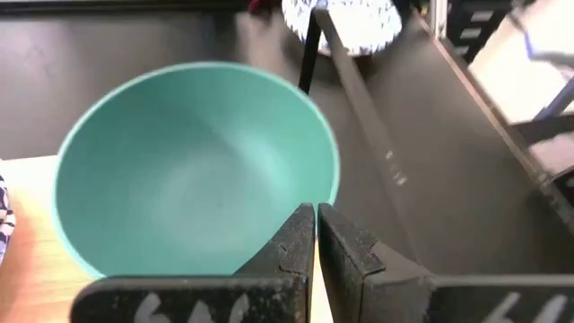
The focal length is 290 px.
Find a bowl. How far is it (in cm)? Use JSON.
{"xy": [198, 153], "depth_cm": 21.1}
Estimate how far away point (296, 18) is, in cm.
45.4
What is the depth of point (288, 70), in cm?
41.9
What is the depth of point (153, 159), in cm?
19.6
